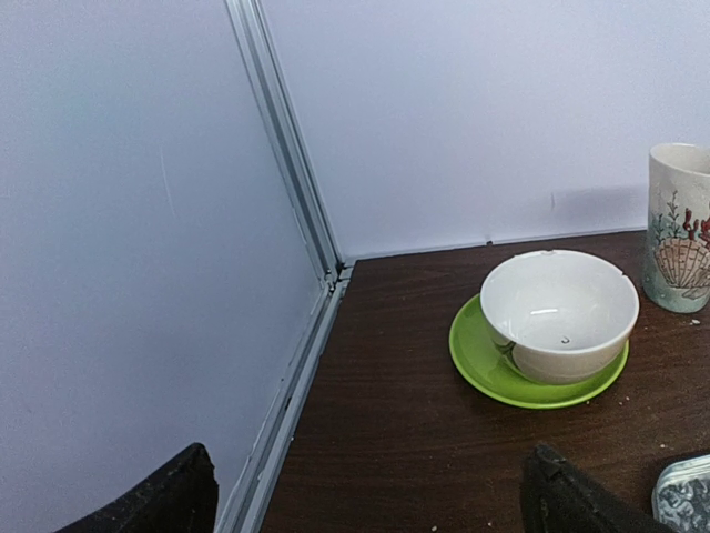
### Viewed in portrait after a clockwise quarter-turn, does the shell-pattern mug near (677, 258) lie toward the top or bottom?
Bottom

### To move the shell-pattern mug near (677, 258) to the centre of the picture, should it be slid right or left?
Left

